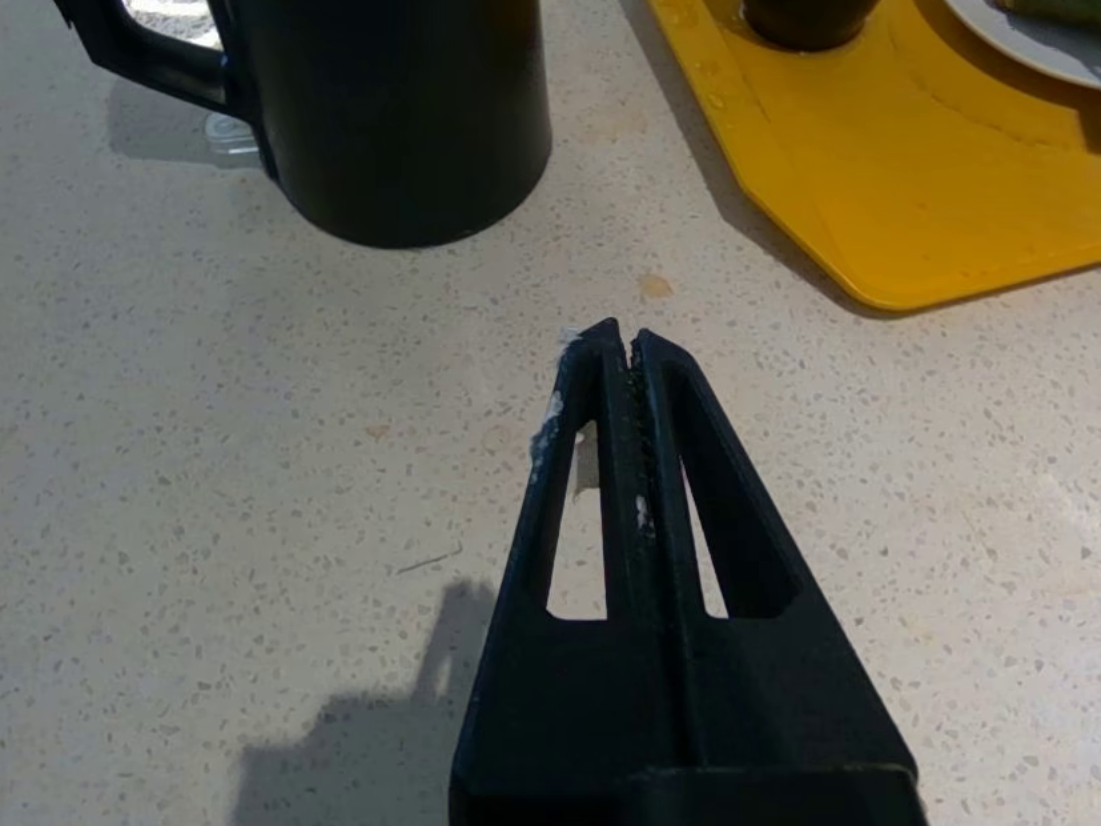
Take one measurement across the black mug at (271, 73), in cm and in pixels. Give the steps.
Actual span: about 17.5 cm
Edge pixels: (117, 73), (543, 73)
Span in pixels = 543 - 117 = 426 px
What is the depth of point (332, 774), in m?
0.286
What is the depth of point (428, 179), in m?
0.359
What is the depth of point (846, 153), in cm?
41.8
